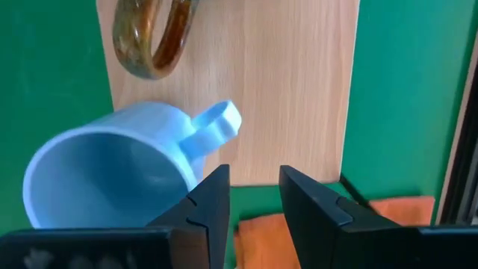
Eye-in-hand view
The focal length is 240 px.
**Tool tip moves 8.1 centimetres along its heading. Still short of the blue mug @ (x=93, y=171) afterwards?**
nope

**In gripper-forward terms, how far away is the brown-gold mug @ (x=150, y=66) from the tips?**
1.2 centimetres in the pointing direction.

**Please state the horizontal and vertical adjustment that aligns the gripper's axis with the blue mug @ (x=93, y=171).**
You'd move 10.3 centimetres left and 2.0 centimetres down.

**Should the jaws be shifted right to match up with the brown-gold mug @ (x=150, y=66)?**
nope

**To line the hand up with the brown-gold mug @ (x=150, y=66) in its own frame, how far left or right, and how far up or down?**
You'd move 4.9 centimetres left and 4.7 centimetres up.

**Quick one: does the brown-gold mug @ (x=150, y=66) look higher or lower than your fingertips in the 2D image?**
The brown-gold mug @ (x=150, y=66) is higher in the 2D image.

